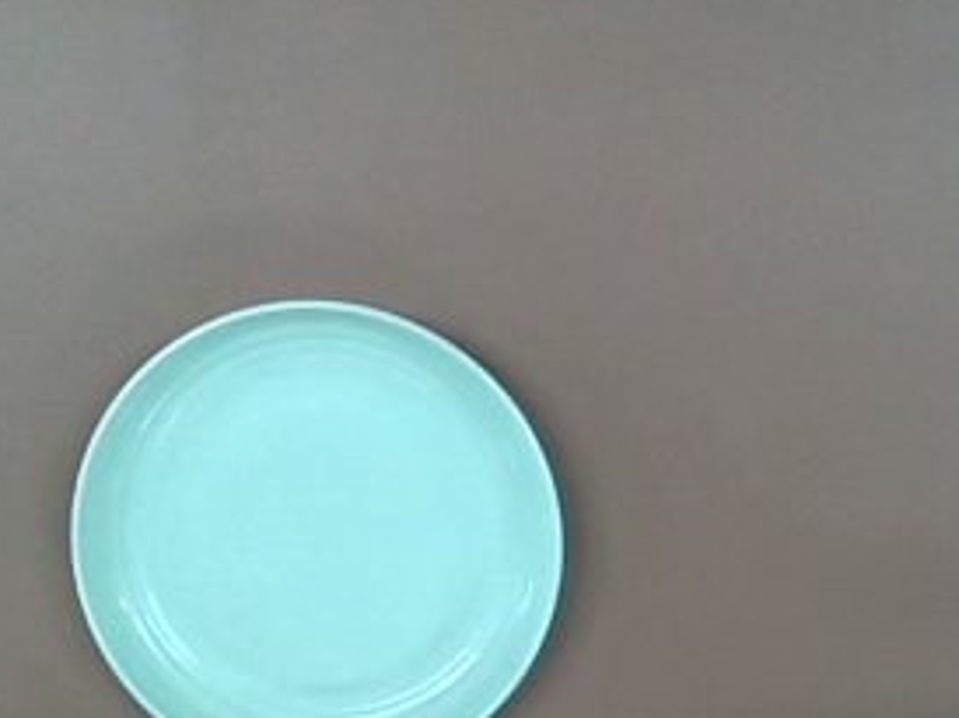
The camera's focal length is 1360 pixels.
Can you estimate how wide the round mint-green plate actually is?
19.8 cm, roughly.
